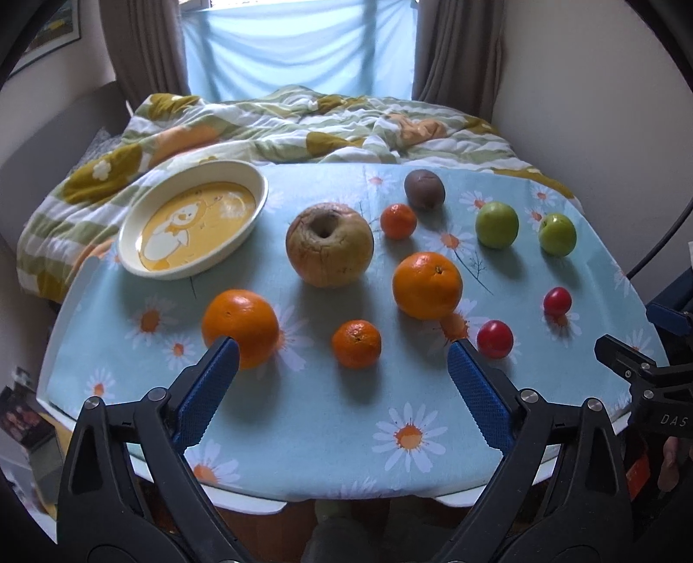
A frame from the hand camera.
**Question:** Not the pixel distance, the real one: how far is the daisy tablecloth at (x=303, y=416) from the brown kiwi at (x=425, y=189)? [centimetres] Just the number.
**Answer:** 26.0

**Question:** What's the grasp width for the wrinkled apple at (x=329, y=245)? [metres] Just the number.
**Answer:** 0.069

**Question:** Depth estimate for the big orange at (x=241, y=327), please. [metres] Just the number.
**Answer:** 0.163

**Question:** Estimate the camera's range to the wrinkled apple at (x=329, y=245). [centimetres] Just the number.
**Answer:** 19.8

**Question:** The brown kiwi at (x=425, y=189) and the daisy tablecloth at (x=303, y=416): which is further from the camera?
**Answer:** brown kiwi

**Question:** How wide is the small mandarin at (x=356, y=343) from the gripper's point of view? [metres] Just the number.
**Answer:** 0.036

